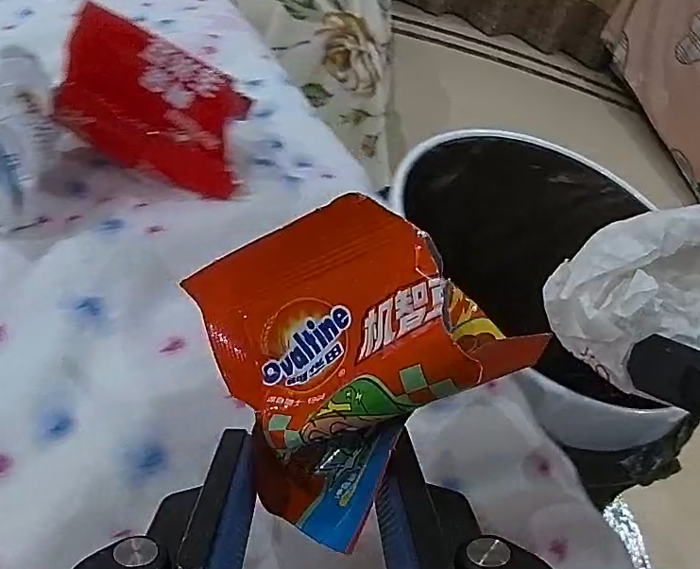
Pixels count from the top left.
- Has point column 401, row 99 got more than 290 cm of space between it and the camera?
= No.
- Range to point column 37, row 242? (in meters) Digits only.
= 0.172
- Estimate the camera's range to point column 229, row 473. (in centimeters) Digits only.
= 10.0
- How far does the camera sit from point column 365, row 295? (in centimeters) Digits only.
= 10.9
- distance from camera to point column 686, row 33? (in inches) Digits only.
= 58.5
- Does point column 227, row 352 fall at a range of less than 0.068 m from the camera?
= No.
